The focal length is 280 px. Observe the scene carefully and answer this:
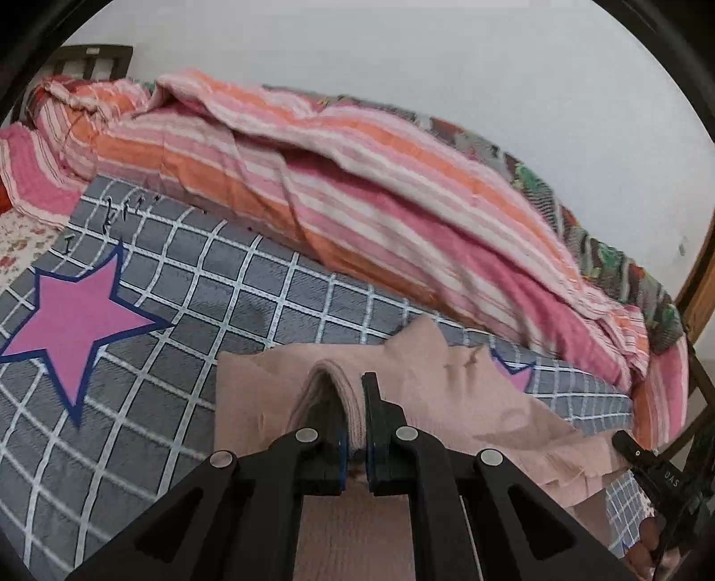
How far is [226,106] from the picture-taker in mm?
229

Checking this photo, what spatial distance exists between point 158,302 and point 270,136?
19.7 centimetres

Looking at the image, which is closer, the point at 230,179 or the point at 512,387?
the point at 230,179

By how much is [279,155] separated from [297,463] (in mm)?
288

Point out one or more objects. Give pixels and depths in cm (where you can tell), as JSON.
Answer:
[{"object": "pale pink garment", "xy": [451, 393], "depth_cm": 25.0}, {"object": "pink star", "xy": [76, 313]}, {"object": "grey checked bedspread", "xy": [214, 286], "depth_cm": 22.7}]

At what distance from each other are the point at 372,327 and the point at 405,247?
0.304 feet

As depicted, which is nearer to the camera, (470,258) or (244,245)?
(244,245)

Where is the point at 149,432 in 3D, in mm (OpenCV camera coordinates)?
(-127, 76, 123)

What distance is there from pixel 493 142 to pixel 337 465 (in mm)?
551

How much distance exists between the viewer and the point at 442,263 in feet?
0.955

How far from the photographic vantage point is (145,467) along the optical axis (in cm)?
10.6

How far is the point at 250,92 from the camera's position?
25.5cm

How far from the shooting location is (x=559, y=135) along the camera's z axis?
0.351 meters

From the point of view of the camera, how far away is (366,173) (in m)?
0.252

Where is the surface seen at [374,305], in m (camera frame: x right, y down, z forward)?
(0.022, -0.006, 0.278)

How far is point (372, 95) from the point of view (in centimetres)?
39.1

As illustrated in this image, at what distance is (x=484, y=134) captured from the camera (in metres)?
0.391

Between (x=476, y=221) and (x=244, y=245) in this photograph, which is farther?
(x=476, y=221)
